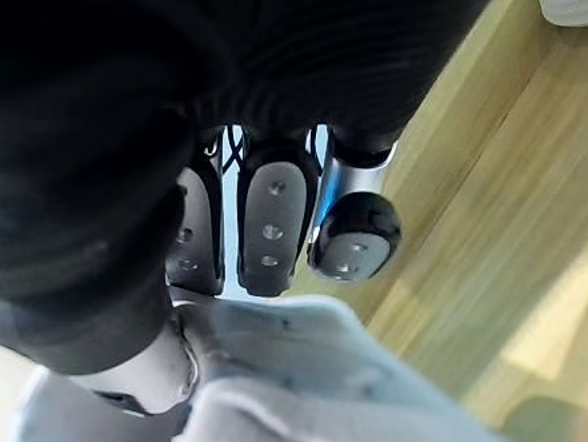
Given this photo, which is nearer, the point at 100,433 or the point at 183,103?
the point at 183,103

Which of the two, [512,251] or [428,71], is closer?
[428,71]

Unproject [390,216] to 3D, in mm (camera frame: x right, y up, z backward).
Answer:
(26, 1, -115)

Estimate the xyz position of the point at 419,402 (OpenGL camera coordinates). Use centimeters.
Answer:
(3.2, -4.7, -10.3)

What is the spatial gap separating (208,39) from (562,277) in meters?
0.128

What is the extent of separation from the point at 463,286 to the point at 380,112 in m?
0.124

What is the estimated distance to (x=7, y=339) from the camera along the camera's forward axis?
0.180ft

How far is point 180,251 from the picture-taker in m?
0.112

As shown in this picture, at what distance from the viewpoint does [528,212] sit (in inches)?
6.54

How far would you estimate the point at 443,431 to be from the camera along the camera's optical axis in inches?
3.81

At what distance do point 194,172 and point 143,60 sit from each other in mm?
47

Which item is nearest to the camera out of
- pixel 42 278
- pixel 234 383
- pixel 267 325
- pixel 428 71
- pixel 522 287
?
pixel 42 278

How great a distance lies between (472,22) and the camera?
0.222 feet

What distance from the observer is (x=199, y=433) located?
8.0 centimetres

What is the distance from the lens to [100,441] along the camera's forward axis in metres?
0.081

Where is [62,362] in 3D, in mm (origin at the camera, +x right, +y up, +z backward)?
(-40, -24, -62)

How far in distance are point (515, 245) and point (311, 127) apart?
111 millimetres

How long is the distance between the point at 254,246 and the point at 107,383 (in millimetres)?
56

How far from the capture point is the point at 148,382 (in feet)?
0.262

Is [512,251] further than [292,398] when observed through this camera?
Yes

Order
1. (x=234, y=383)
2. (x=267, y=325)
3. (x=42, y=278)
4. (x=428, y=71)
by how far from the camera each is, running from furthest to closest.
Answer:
(x=267, y=325)
(x=234, y=383)
(x=428, y=71)
(x=42, y=278)

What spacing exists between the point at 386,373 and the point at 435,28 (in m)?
0.084

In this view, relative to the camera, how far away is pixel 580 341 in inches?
4.40
